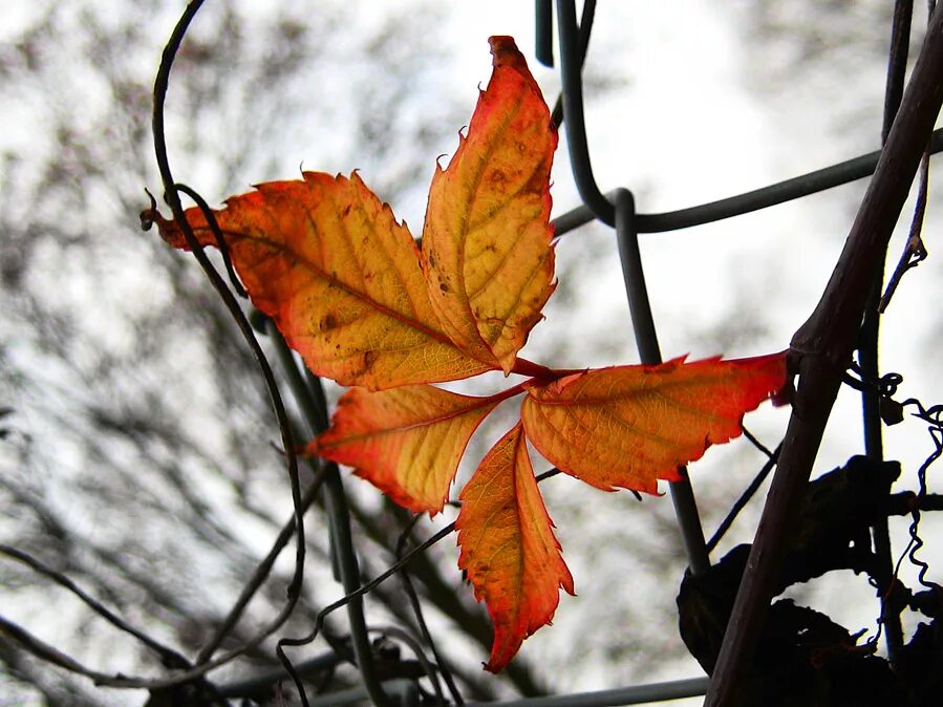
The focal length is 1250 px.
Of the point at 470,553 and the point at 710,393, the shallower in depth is the point at 710,393.
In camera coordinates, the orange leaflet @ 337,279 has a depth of 17 centimeters.
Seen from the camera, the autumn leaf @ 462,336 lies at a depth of 17 centimeters.
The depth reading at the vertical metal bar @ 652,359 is 20 centimeters.
